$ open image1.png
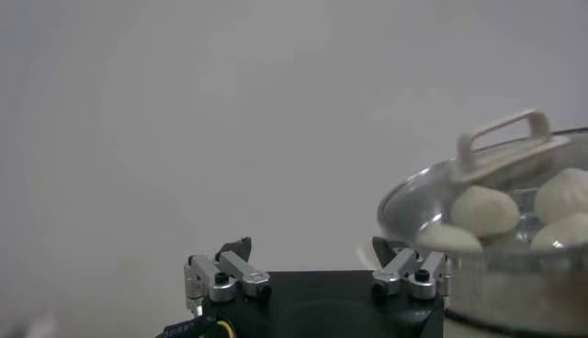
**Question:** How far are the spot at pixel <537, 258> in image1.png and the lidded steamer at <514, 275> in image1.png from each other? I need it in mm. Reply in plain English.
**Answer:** Best guess: 19 mm.

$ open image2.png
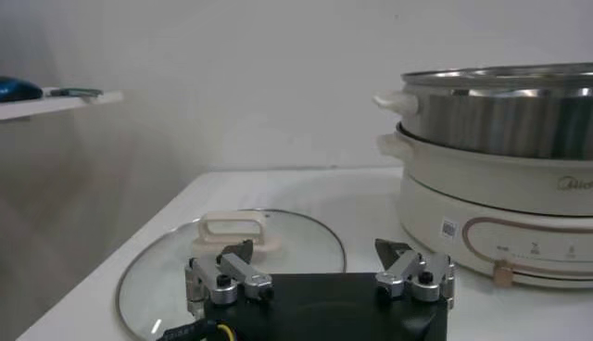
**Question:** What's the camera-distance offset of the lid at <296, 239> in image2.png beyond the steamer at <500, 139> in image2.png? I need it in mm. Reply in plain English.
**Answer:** Something like 158 mm.

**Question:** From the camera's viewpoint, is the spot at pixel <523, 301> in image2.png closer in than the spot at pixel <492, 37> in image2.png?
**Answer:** Yes.

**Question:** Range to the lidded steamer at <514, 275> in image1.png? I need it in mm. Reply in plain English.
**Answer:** It's roughly 207 mm from the lens.

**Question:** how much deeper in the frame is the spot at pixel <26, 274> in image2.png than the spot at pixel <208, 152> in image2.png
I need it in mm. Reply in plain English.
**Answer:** Close to 182 mm.

